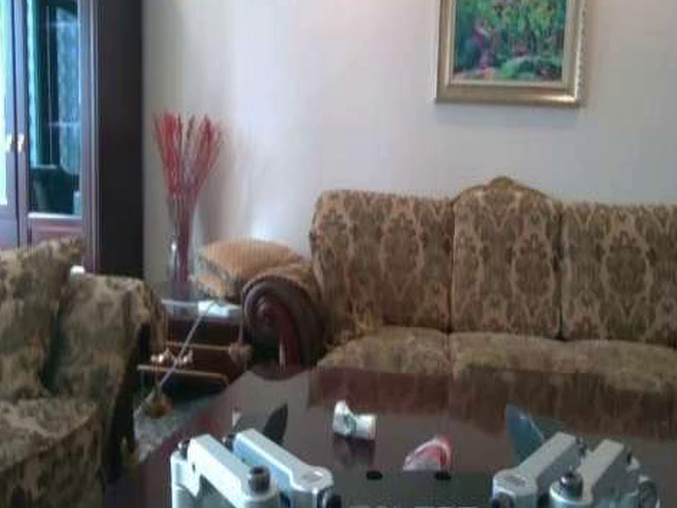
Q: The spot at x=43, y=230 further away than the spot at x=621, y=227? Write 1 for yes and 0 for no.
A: 1
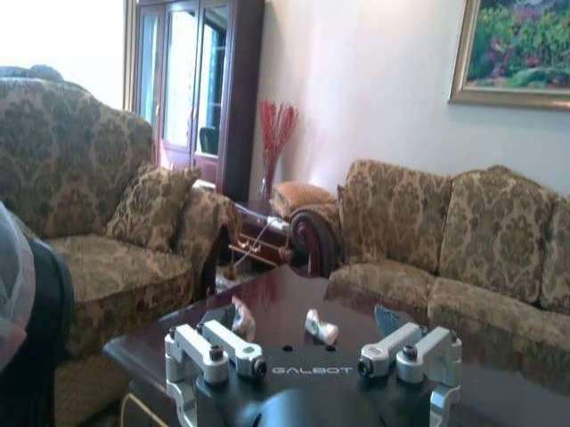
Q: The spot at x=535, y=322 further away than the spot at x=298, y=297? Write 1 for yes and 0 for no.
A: 1
